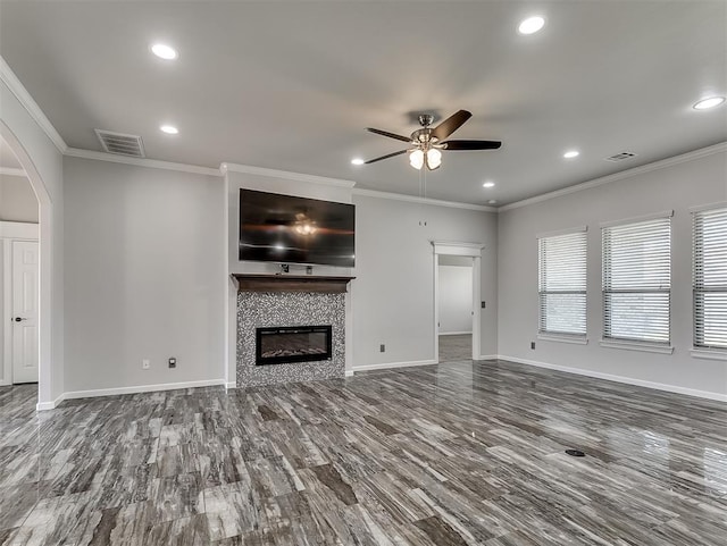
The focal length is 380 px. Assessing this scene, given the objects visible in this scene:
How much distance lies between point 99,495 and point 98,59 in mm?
3066

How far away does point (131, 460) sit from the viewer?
9.69 feet

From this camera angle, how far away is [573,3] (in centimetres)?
226

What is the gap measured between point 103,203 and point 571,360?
729cm

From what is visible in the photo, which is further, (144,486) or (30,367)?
(30,367)

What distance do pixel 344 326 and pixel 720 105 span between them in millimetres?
4984

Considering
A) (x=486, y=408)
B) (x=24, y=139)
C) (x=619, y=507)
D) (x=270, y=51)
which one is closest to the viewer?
(x=619, y=507)

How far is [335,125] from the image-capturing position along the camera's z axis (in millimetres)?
3957

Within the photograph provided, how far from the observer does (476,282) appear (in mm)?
7574

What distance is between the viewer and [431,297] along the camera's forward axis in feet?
23.0

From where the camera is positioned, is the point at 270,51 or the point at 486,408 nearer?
the point at 270,51

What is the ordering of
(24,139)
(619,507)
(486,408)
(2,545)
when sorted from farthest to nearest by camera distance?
1. (486,408)
2. (24,139)
3. (619,507)
4. (2,545)

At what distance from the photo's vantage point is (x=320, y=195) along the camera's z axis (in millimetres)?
5895

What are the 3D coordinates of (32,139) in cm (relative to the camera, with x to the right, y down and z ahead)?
(-317, -128, 363)

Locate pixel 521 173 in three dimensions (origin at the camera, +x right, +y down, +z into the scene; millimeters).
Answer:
(2326, -1468, 5555)

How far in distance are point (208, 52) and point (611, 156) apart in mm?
4829

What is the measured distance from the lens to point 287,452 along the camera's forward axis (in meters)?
3.10

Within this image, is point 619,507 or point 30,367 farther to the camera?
point 30,367

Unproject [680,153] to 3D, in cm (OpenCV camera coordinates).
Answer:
(402, -151, 479)

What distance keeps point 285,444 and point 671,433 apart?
11.6ft

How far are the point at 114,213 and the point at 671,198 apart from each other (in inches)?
287

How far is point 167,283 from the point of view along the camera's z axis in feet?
16.8

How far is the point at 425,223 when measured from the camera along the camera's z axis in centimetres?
706
